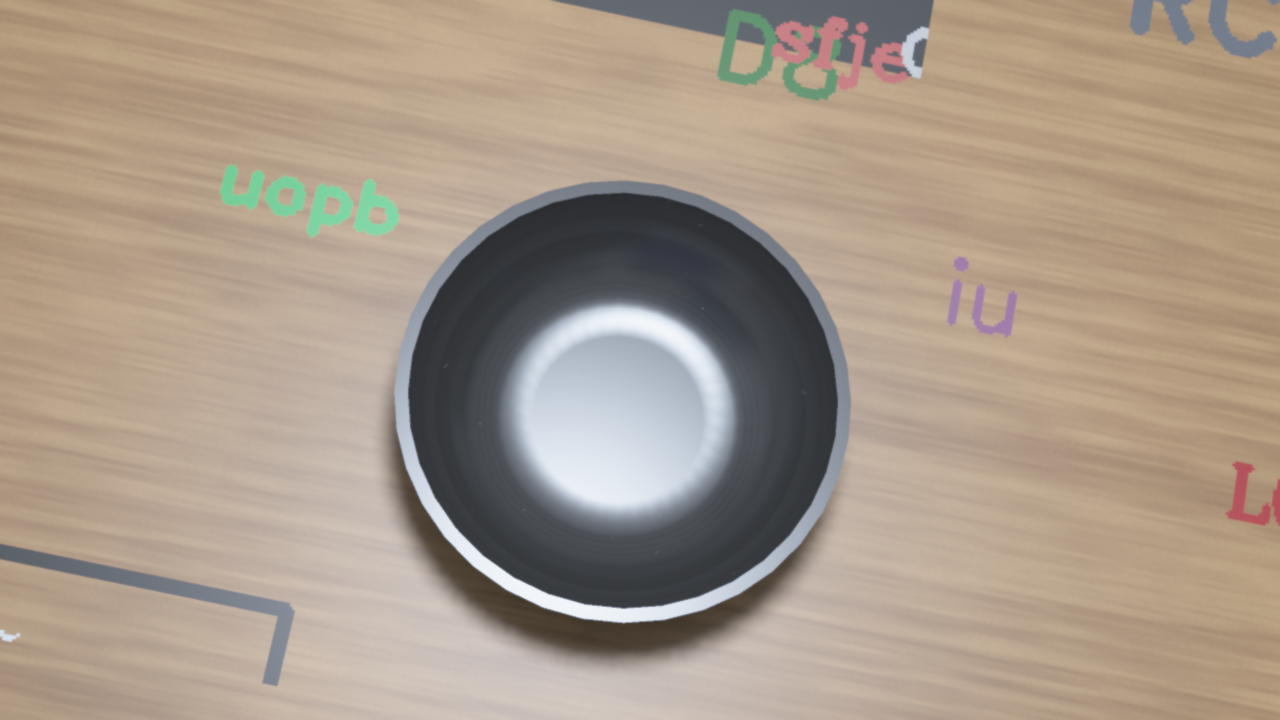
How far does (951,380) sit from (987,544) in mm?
40

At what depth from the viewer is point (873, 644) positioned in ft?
2.07

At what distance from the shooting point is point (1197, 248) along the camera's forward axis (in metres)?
0.66

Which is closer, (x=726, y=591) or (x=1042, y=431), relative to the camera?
(x=726, y=591)

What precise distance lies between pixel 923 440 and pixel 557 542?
0.299 feet

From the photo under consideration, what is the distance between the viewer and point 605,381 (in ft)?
2.10

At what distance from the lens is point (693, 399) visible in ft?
2.10

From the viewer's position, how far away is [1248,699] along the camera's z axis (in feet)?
2.08

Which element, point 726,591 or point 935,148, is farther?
point 935,148

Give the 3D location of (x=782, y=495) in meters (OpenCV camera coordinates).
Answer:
(0.033, 0.031, 0.625)

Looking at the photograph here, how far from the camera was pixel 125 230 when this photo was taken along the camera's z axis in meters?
0.64

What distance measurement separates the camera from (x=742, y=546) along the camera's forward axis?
62.1 cm

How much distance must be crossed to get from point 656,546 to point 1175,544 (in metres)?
0.12

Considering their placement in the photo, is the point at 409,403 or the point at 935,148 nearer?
the point at 409,403

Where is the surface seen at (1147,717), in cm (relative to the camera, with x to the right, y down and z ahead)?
(11.8, 8.3, 63.1)

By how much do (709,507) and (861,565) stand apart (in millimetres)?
38

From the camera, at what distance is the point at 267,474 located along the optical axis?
0.63 metres

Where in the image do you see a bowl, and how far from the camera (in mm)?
[622,401], 638 mm
